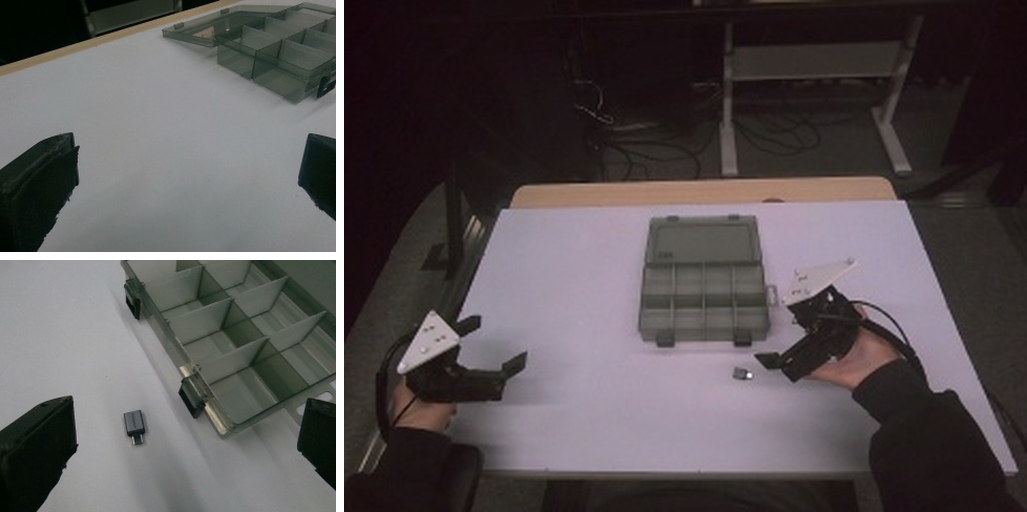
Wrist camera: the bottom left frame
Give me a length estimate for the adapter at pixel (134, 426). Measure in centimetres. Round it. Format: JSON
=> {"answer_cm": 3}
